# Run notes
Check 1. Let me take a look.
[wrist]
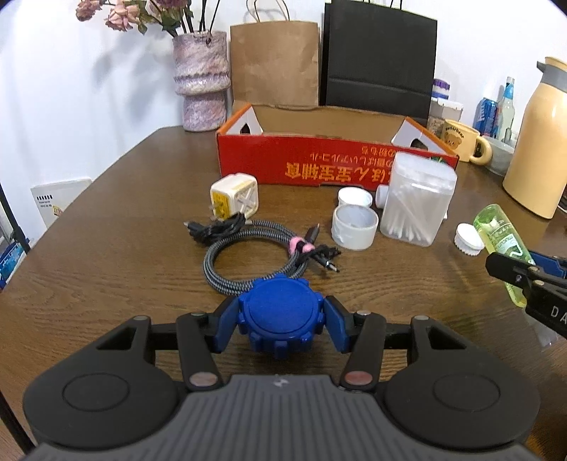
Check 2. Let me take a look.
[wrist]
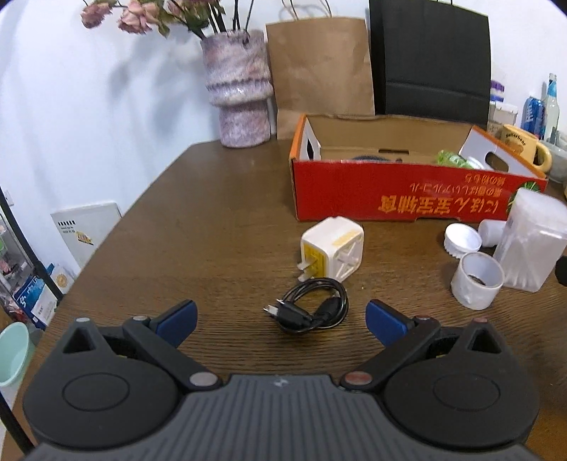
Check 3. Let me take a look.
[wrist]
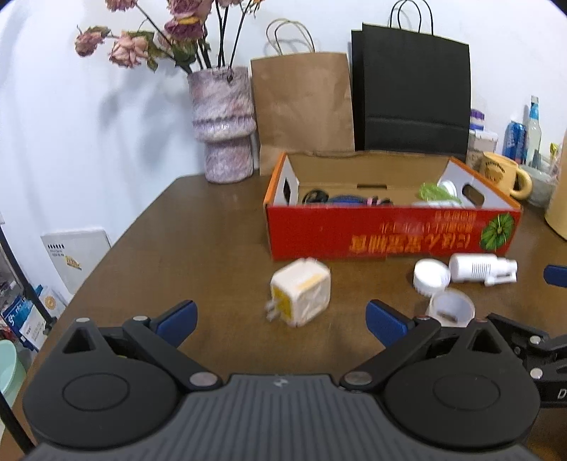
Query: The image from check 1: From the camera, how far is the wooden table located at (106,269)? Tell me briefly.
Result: Looks like 0.219 m.
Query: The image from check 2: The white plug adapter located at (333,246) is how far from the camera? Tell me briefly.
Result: 0.188 m, roughly.
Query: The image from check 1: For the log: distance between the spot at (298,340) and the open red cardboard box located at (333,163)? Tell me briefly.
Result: Roughly 0.247 m.
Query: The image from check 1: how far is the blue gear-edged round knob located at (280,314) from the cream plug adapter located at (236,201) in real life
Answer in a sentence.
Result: It's about 0.150 m.
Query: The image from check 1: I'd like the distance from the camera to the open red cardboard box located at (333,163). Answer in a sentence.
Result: It's roughly 0.321 m from the lens.
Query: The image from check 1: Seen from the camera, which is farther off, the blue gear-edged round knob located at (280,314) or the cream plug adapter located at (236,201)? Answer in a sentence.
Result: The cream plug adapter is farther.
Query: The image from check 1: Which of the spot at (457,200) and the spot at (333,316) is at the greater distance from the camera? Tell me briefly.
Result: Probably the spot at (457,200).
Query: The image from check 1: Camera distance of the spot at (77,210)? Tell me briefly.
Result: 0.305 m from the camera.
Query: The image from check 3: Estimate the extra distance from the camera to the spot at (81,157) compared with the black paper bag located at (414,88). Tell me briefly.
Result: 0.192 m farther.
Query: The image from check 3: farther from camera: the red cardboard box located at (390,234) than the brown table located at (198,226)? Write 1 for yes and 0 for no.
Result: 0
